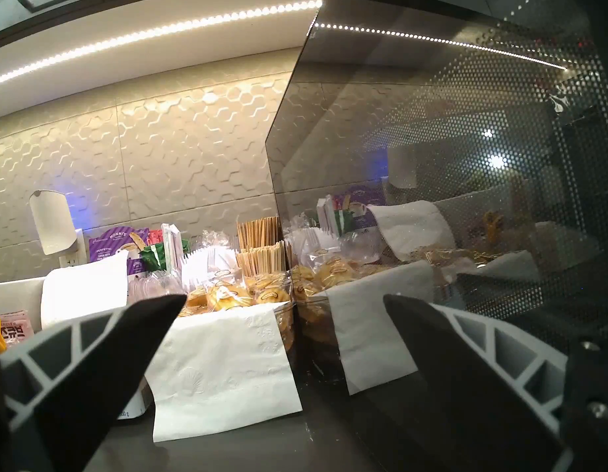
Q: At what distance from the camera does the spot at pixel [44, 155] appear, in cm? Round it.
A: It's about 71 cm away.
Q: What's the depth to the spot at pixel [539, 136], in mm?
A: I'd estimate 96 mm.
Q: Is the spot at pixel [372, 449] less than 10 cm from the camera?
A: nope
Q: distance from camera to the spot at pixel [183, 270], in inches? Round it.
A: Roughly 23 in.
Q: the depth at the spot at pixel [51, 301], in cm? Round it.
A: 51 cm.
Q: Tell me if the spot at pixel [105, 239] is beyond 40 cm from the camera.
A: yep
